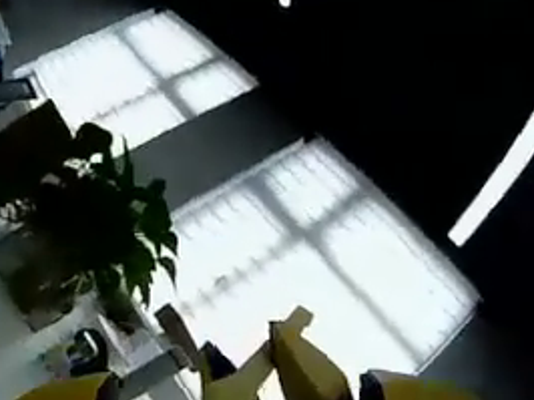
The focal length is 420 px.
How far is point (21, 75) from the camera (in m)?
3.417
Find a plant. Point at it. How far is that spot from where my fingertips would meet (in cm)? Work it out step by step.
Where the fingertips would meet: pixel (234, 353), depth ≈ 12.4 cm
Plant: pixel (107, 224), depth ≈ 75.8 cm
Ahead = object depth - fingertip depth = 75.8 - 12.4 = 63.4 cm
Right of the fingertips ≈ -25.0 cm
Down from the fingertips ≈ 1.3 cm
Straight-line distance = √(ahead² + right² + down²) = √(63.4² + (-25.0)² + 1.3²) = 68.2 cm
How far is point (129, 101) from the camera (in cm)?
325.6
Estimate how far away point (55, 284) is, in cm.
67.2
